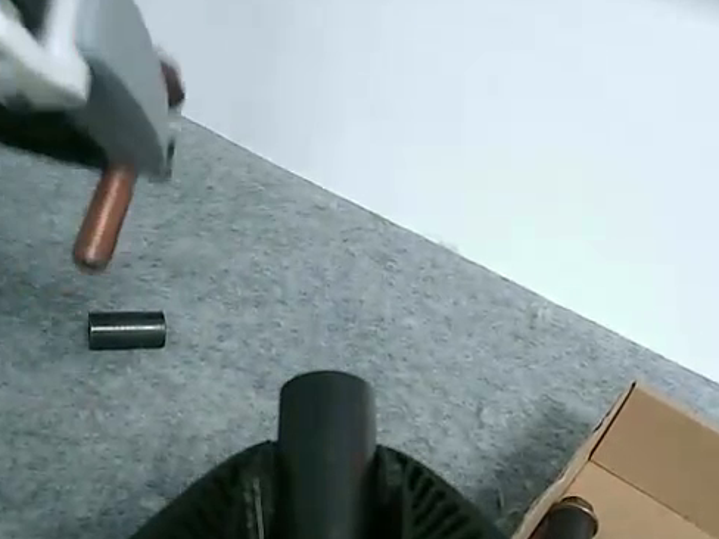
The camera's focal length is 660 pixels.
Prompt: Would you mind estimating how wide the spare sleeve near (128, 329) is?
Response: 1.8 centimeters.

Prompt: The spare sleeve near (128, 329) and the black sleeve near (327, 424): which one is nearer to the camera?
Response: The black sleeve.

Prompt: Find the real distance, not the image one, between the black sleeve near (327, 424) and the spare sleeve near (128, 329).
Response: 20.9 centimeters.

